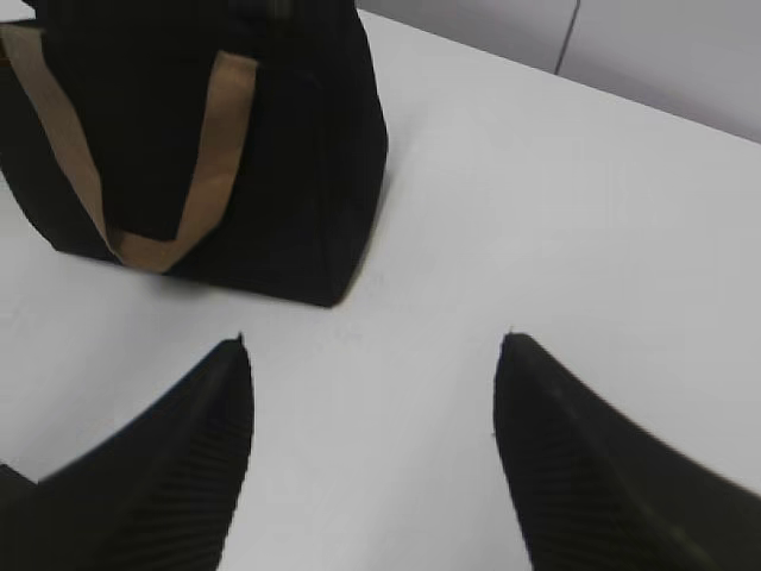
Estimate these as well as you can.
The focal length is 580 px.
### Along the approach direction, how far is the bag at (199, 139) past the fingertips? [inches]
9.2 inches more.

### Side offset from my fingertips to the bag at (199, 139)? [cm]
9.6 centimeters left or so.

